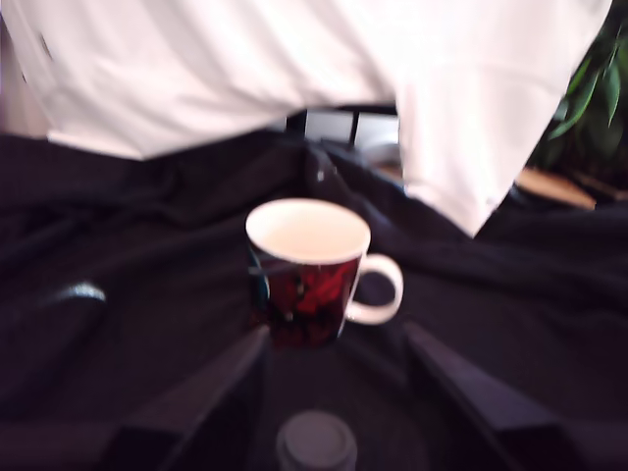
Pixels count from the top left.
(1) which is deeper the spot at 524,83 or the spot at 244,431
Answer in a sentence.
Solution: Depth comparison of the spot at 524,83 and the spot at 244,431: the farther is the spot at 524,83.
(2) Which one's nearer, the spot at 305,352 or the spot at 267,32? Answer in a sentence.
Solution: Between the spot at 305,352 and the spot at 267,32, the one that comes first in depth is the spot at 305,352.
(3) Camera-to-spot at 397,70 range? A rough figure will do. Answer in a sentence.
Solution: The spot at 397,70 appears at a camera distance of 41 centimeters.
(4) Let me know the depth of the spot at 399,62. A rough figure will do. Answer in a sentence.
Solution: The z-distance from the camera to the spot at 399,62 is 40 centimeters.
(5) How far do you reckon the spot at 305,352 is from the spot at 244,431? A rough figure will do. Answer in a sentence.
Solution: A string stretched from the spot at 305,352 to the spot at 244,431 would measure 20 centimeters.
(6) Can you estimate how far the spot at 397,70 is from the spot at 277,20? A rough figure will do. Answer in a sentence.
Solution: The estimated distance from the spot at 397,70 to the spot at 277,20 is 12 centimeters.
